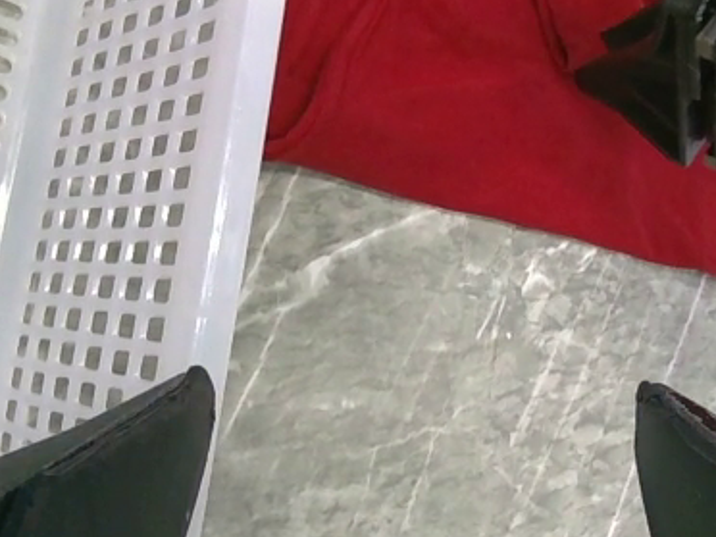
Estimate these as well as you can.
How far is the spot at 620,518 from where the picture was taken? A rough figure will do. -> I'd say 45 centimeters.
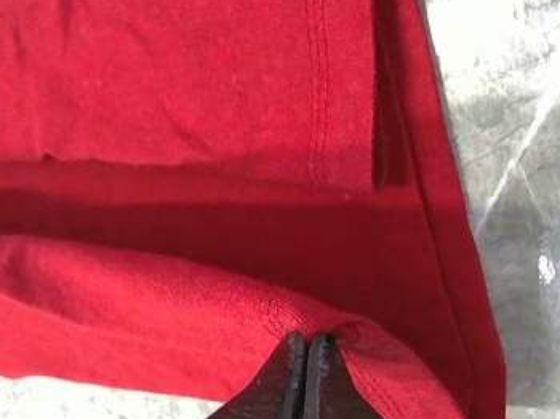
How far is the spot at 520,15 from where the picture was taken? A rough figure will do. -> I'd say 16 centimeters.
